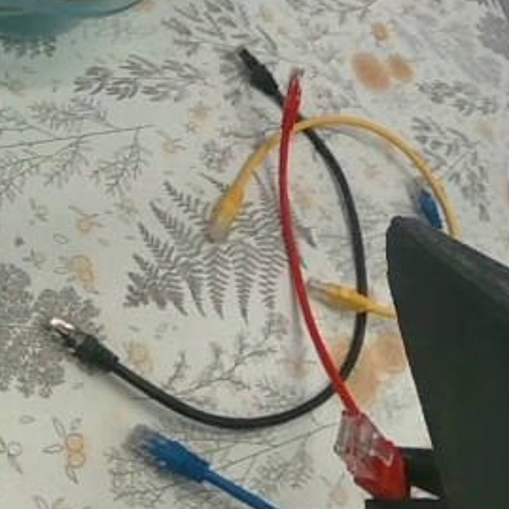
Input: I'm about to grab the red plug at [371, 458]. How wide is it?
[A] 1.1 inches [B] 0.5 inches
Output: [B]
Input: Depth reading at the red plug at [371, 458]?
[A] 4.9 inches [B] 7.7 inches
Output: [B]
